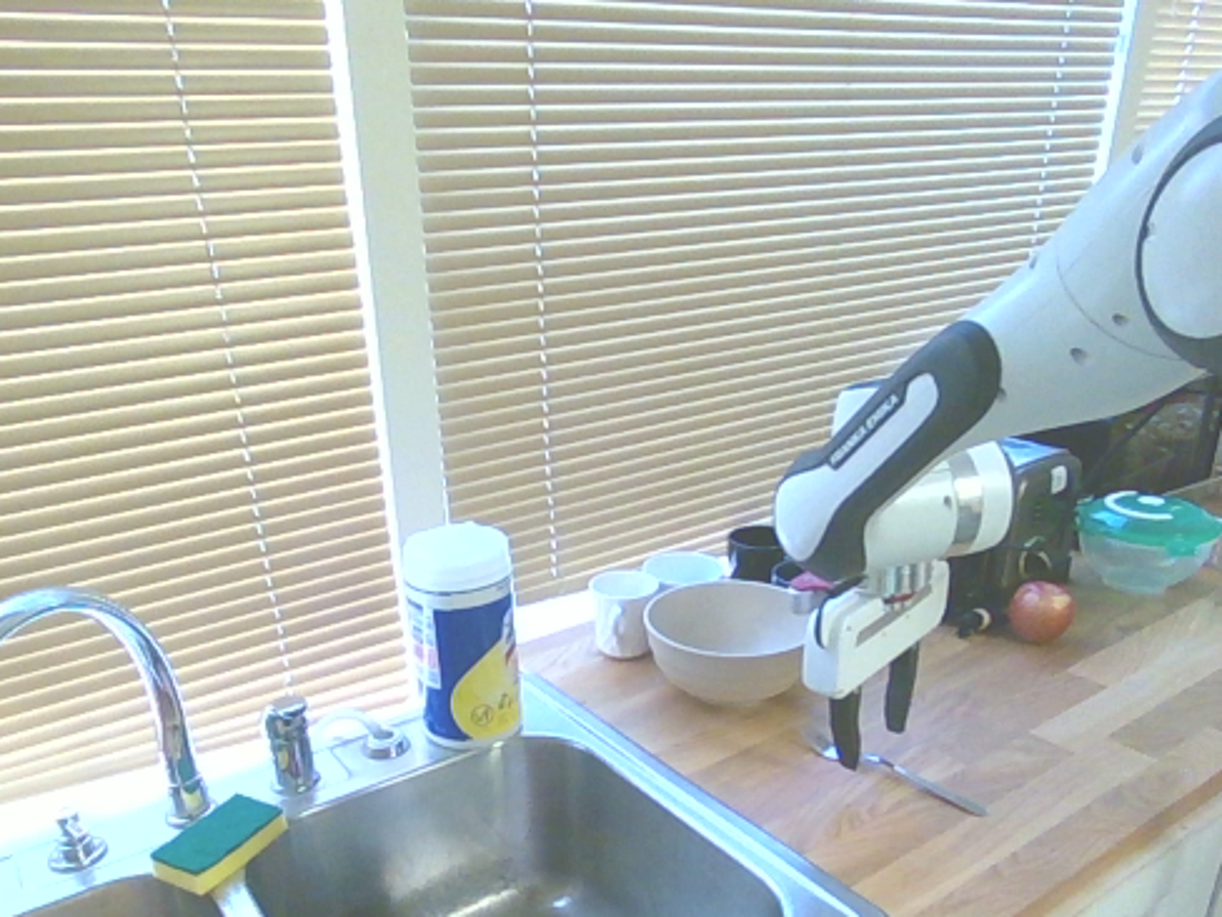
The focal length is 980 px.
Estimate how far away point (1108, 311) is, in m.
0.492
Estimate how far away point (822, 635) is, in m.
0.818
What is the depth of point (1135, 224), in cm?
46.2
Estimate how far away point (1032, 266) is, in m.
0.538
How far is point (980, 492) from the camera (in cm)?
70.8
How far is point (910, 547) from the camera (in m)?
0.715
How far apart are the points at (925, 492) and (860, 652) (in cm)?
18.3
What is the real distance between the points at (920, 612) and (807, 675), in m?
0.150
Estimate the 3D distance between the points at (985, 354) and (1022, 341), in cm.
2.0
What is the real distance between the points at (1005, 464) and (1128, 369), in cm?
20.8
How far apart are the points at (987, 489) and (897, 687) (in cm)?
28.6
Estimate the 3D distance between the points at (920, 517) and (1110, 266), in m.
0.248
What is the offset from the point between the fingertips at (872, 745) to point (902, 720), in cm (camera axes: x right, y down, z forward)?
3.4, -2.2, 1.4
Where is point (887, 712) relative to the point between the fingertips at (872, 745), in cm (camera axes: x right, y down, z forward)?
2.3, -2.8, 2.3
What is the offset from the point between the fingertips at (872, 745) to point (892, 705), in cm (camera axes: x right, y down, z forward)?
2.5, -3.6, 1.6
